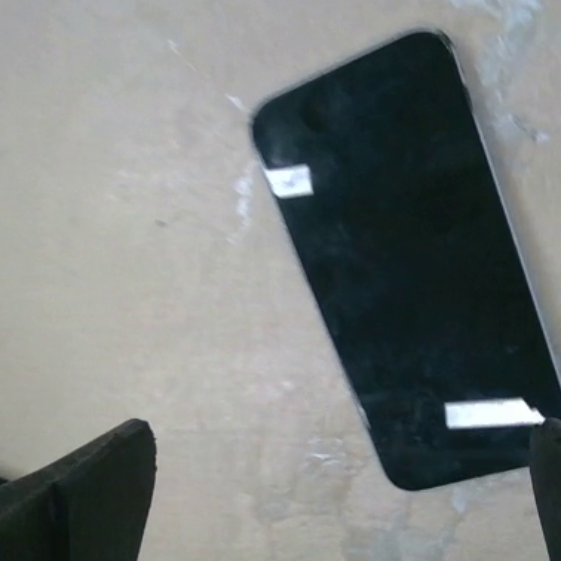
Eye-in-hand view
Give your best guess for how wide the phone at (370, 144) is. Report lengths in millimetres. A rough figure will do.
68 millimetres
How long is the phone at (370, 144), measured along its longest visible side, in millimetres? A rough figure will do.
143 millimetres
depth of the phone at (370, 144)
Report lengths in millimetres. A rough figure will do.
203 millimetres
